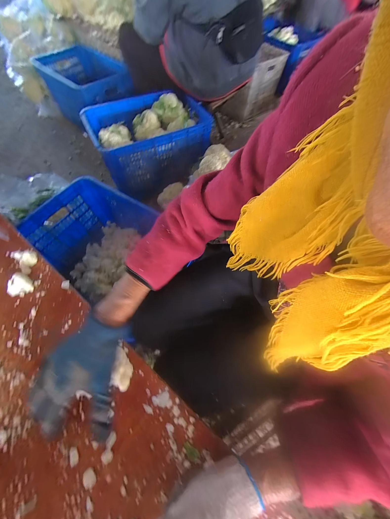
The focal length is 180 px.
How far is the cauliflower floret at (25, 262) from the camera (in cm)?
36.9
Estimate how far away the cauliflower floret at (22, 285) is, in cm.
34.3
